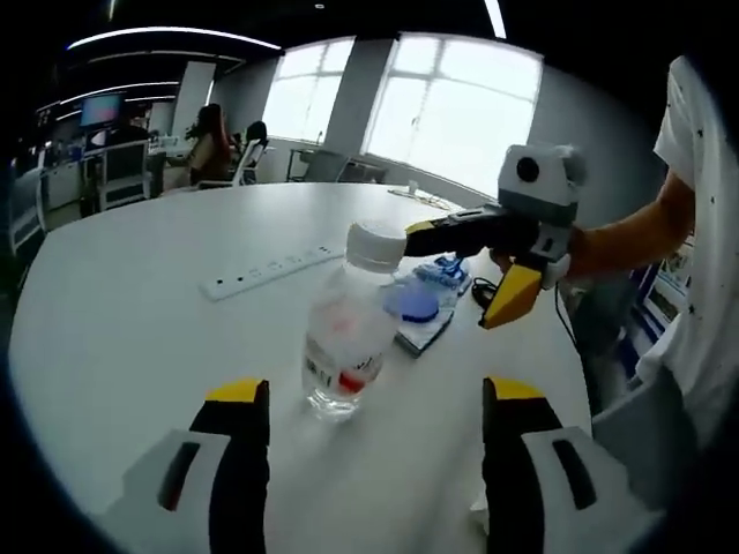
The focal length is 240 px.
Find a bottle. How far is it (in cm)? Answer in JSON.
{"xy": [352, 320], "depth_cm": 13.5}
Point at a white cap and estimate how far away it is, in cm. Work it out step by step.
Location: (375, 242)
Edges: (346, 241), (403, 251)
Size in the image = √((403 - 346)² + (251 - 241)²) = 58 px
True size ≈ 3.1 cm
Depth = focal length · true size / size in the image = 240 · 3.1 / 58 = 12.8 cm
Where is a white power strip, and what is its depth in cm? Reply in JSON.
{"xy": [222, 287], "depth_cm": 30.3}
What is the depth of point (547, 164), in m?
0.15
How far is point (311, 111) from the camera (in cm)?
292.1
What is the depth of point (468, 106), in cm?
194.5
